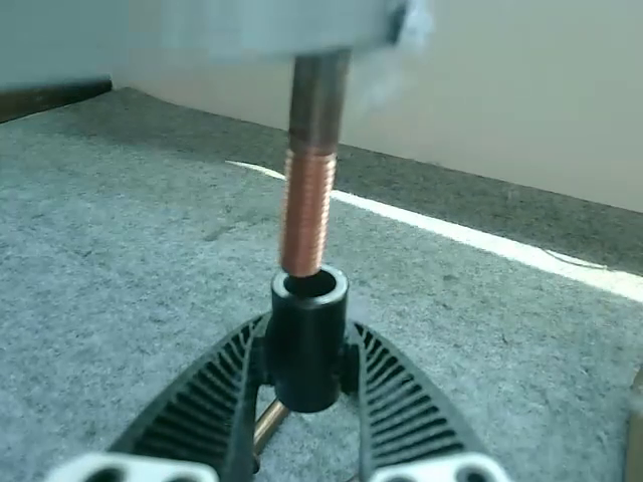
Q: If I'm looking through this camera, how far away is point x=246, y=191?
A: Point x=246, y=191 sits 0.436 meters from the camera.
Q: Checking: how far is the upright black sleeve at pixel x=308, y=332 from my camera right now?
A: Looking through the camera, the upright black sleeve at pixel x=308, y=332 is about 0.108 meters away.
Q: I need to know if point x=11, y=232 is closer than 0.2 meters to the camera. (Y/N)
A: N
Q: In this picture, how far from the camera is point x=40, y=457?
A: Measured from the camera, point x=40, y=457 is 0.218 meters away.
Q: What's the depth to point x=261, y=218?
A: The depth at point x=261, y=218 is 0.395 meters.
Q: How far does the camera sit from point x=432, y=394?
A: Point x=432, y=394 lies at roughly 0.093 meters from the camera.
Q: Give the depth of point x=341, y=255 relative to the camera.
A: Point x=341, y=255 is at a depth of 0.351 meters.
